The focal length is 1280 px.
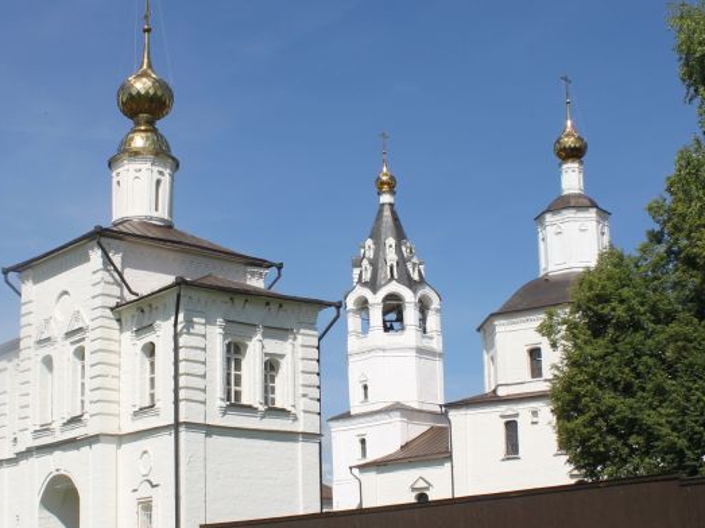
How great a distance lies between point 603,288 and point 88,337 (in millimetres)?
11299

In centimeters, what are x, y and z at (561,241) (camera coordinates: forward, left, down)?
(4964, -797, -83)

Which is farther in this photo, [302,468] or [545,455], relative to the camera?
[545,455]

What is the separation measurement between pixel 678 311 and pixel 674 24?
33.1 feet

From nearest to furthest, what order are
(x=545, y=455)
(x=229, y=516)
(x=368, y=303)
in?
(x=229, y=516) → (x=545, y=455) → (x=368, y=303)

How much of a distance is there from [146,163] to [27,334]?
17.2 feet

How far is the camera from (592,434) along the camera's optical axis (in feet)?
89.7

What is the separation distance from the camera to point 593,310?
2858 centimetres

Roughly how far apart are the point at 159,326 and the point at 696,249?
432 inches

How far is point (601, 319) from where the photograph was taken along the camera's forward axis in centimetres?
2855

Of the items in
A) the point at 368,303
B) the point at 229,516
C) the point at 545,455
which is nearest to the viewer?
the point at 229,516

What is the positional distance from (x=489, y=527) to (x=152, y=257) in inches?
473

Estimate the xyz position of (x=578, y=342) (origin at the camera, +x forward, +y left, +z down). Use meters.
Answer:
(28.36, -4.95, 1.74)

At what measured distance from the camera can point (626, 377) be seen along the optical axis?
27110mm

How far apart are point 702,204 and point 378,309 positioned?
4061cm

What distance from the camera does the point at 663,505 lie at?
17.5 meters

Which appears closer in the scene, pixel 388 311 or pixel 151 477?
pixel 151 477

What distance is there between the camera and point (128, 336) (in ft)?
90.4

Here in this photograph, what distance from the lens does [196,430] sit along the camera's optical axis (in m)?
25.7

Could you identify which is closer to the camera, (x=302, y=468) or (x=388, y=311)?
(x=302, y=468)

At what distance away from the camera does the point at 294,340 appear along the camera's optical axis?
28211 millimetres

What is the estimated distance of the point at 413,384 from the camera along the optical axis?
185 feet

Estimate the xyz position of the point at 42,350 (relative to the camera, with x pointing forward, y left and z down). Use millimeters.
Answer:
(29394, 7186, 2015)
